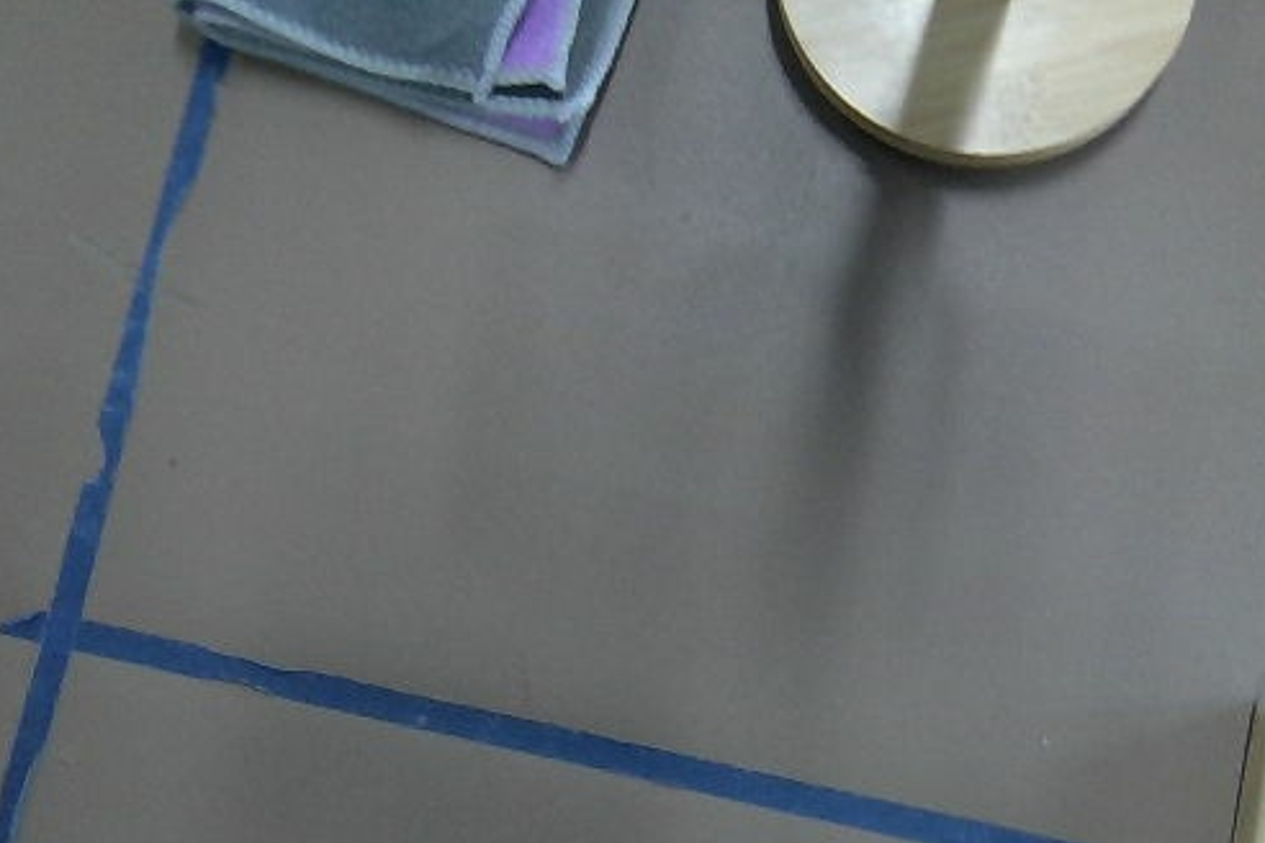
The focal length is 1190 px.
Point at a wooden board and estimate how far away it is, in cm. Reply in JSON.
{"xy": [965, 70], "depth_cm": 35.9}
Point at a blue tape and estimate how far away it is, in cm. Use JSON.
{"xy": [330, 692], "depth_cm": 35.8}
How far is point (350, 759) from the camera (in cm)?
35.6
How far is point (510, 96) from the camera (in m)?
0.36
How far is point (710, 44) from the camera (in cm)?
37.3
